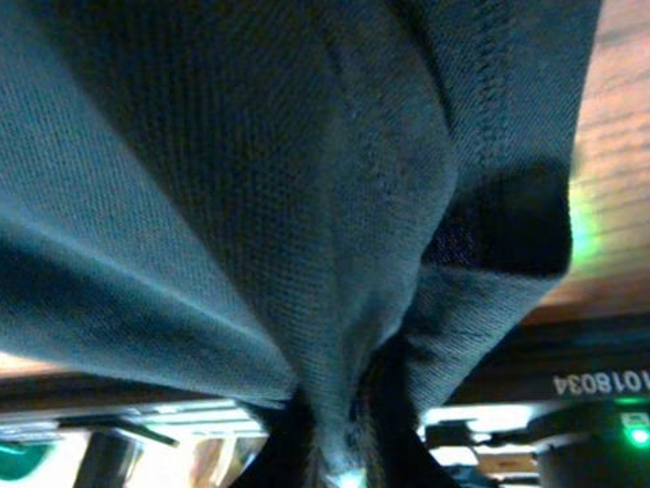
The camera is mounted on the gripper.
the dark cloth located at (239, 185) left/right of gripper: left
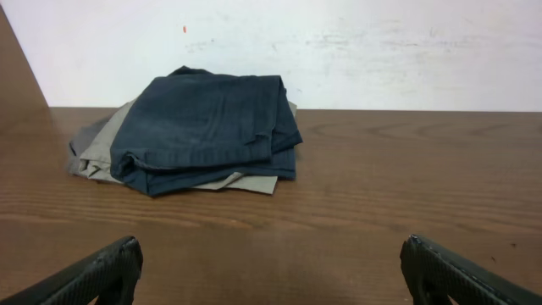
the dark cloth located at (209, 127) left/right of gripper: left
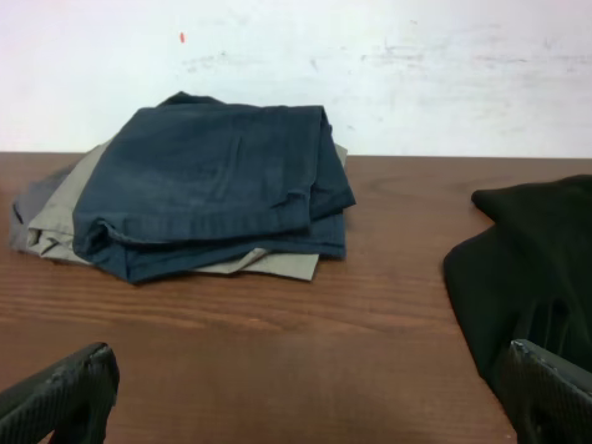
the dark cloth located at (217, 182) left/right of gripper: left
